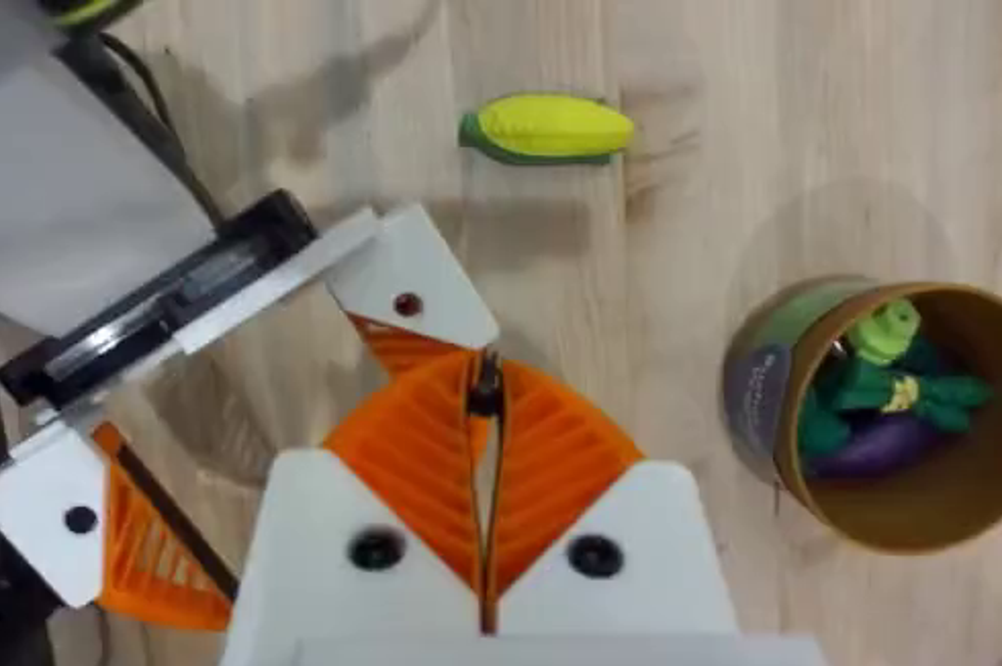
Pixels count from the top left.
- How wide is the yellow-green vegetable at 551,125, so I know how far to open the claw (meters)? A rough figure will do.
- It's about 0.04 meters across.
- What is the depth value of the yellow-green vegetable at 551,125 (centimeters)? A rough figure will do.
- 38 centimeters or so.
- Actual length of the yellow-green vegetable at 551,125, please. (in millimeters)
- Roughly 92 millimeters at its longest.
